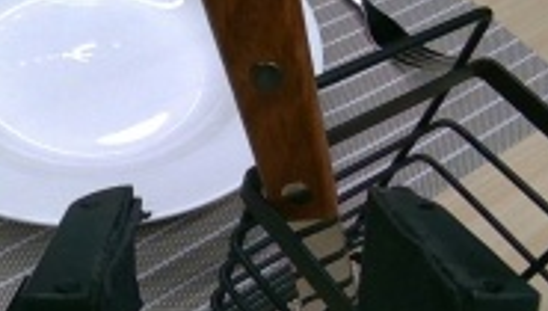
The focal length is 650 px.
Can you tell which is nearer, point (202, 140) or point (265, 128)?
point (265, 128)

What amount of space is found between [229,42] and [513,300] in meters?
0.048

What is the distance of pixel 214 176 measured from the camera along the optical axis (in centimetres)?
25.1

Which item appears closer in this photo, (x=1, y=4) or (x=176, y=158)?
(x=176, y=158)

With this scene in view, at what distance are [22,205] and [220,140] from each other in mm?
86

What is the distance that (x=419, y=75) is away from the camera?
360 mm

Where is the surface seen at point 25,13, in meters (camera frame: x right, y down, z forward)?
(-0.125, -0.071, 0.315)

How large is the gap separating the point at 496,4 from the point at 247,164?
23.0cm

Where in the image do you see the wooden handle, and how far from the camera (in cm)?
[244,19], 8.7 cm

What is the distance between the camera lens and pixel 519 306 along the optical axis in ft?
0.244

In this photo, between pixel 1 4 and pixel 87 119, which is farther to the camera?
pixel 1 4

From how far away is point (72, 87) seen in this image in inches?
11.65

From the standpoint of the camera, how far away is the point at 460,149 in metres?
0.334

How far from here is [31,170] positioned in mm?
246

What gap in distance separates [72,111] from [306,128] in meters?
0.214

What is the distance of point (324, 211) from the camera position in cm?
11.8

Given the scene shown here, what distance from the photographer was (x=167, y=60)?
1.044 feet

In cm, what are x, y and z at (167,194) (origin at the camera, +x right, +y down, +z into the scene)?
(-4.1, 1.5, 24.2)
